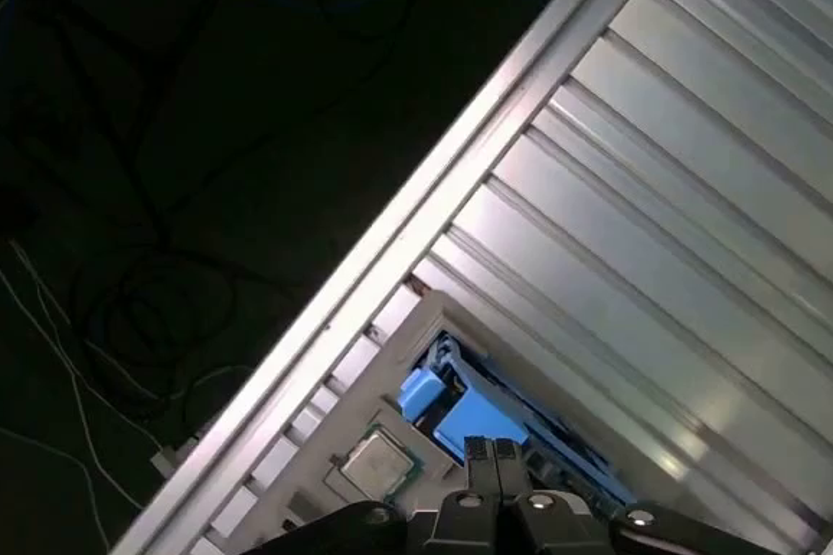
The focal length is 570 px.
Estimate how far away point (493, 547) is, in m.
0.09
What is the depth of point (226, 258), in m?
1.19
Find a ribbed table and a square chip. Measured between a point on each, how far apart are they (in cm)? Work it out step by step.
Ribbed table: pixel (740, 182), depth ≈ 35.8 cm
Square chip: pixel (378, 460), depth ≈ 33.0 cm
Difference in the image plane ≈ 27.9 cm
Depth difference = 35.8 - 33.0 = 2.8 cm
Straight-line distance = √(difference in the image plane² + depth difference²) = √(27.9² + 2.8²) = 28.0 cm
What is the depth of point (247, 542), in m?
0.34
